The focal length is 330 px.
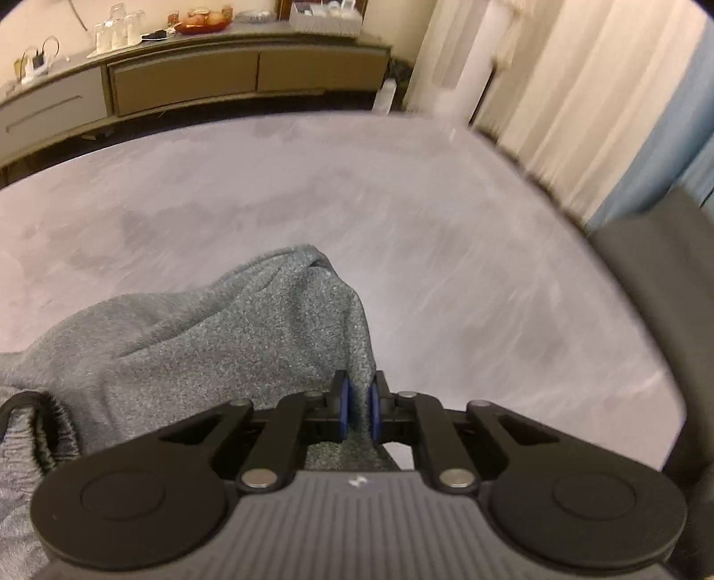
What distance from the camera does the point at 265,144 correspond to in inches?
17.27

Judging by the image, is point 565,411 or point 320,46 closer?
point 565,411

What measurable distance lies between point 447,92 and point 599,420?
5.401 feet

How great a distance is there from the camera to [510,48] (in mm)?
1181

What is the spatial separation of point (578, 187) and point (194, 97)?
1.695 m

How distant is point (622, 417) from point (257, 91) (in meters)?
1.505

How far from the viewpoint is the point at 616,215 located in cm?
110.6

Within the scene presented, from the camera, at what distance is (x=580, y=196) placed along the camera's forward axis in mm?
1256

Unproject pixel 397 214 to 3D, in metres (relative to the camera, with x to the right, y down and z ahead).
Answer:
(0.042, -0.110, 0.407)

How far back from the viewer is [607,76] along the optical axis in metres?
0.872

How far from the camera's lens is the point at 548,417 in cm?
29.1

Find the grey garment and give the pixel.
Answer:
[214,339]

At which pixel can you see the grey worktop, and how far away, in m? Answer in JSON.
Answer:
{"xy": [446, 232], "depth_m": 0.411}

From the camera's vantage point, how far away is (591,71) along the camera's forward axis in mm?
928

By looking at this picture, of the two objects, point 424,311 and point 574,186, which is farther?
point 574,186

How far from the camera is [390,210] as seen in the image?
0.409 metres

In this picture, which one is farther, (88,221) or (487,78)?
(487,78)

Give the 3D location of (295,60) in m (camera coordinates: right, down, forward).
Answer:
(-0.276, -0.975, 1.069)

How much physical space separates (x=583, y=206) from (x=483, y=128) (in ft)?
2.350
